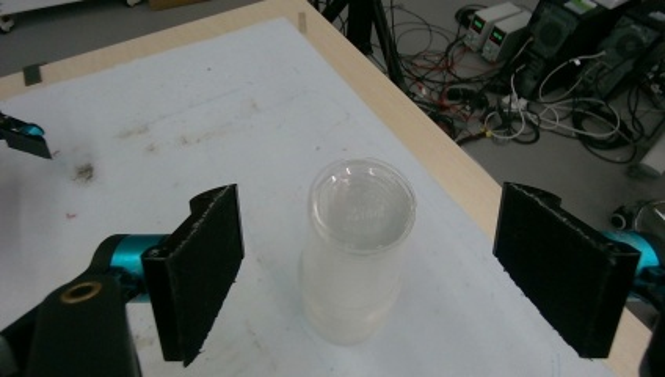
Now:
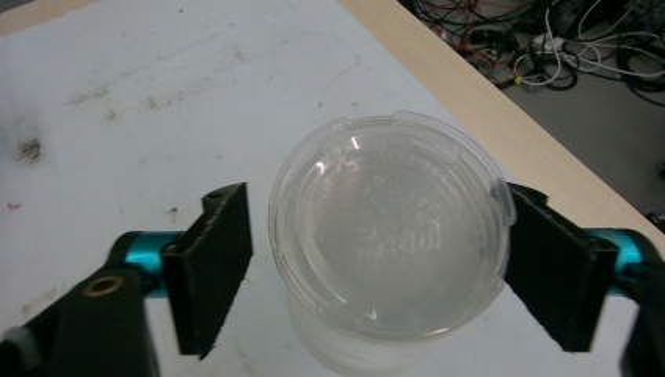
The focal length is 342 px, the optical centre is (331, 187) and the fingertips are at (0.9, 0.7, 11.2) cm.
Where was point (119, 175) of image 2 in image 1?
[157, 195]
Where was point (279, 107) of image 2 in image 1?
[286, 149]
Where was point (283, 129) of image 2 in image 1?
[288, 166]
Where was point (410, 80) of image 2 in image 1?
[386, 133]
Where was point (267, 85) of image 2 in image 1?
[276, 131]
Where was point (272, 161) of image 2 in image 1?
[279, 189]
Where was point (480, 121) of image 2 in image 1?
[440, 167]
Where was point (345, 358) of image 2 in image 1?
[334, 332]
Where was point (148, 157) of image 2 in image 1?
[180, 182]
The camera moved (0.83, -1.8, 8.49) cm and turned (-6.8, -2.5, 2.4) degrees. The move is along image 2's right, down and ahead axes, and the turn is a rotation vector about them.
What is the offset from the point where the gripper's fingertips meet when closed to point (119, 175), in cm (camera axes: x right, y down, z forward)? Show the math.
Same point in image 1: (157, 195)
Lens distortion: small
Corrected for the turn = (157, 195) rotated by (6.8, 2.5, -2.4) degrees = (175, 161)
Parallax in x = 175 - 119 = 56 px
Pixels from centre = 175 - 331 = -156 px
Depth = (focal length · move right - pixels from centre · move ahead) / parallax = (342 · 0.83 - (-156) · 8.49) / 56 = (283.86 - (-1324.44)) / 56 = 1608.3 / 56 = 28.7 cm
Right of the camera ≈ -18.0 cm
Down from the camera ≈ -1.1 cm
Offset = (right, down, depth) - fingertips = (-18.0, -1.1, 28.7) - (0.9, 0.7, 11.2) = (-18.9, -1.8, 17.5) cm
Between the fingers? no
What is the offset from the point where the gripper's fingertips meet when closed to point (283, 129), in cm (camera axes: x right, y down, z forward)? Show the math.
Same point in image 1: (288, 166)
Lens distortion: small
Corrected for the turn = (288, 166) rotated by (6.8, 2.5, -2.4) degrees = (301, 126)
Parallax in x = 301 - 283 = 18 px
Pixels from centre = 301 - 331 = -30 px
Depth = (focal length · move right - pixels from centre · move ahead) / parallax = (342 · 0.83 - (-30) · 8.49) / 18 = (283.86 - (-254.7)) / 18 = 538.56 / 18 = 29.9 cm
Right of the camera = (x - centre x) · depth / focal length = (283 - 331) · 29.9 / 342 = -4.2 cm
Down from the camera = (y - centre y) · depth / focal length = (129 - 187) · 29.9 / 342 = -5.1 cm
Offset = (right, down, depth) - fingertips = (-4.2, -5.1, 29.9) - (0.9, 0.7, 11.2) = (-5.1, -5.8, 18.7) cm
Between the fingers? no
